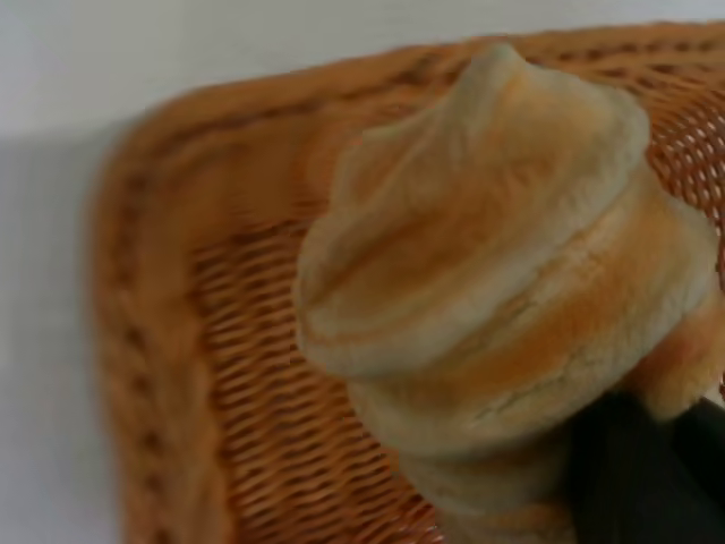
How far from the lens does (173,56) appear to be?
0.218m

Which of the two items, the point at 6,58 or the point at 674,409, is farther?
the point at 6,58

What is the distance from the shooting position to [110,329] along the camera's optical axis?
0.202 metres

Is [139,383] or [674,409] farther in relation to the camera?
[139,383]

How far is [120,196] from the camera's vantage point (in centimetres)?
20.3

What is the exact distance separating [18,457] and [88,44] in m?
0.122

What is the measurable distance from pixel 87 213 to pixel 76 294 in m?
0.024

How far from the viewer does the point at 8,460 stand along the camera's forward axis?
197mm

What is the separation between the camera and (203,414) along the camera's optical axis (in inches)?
8.33

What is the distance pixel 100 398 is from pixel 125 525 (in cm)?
3.8

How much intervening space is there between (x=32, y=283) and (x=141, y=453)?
0.058 meters

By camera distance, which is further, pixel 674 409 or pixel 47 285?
pixel 47 285

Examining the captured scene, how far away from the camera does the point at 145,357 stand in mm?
205

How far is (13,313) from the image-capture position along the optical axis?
19.9 centimetres

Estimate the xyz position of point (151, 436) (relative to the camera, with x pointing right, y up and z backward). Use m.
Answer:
(-0.064, -0.046, -0.206)

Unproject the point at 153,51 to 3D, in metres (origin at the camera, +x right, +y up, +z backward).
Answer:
(-0.067, 0.070, -0.215)

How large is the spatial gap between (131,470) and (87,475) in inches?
0.56

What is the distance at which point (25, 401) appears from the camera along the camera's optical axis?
20.0cm

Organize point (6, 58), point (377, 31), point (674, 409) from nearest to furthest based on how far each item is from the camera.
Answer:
point (674, 409), point (6, 58), point (377, 31)

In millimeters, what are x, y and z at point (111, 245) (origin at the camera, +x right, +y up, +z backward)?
(-75, 10, -203)

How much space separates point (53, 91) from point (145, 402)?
95 mm

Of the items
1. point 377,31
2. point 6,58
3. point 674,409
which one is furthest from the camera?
point 377,31

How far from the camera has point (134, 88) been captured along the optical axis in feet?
0.699
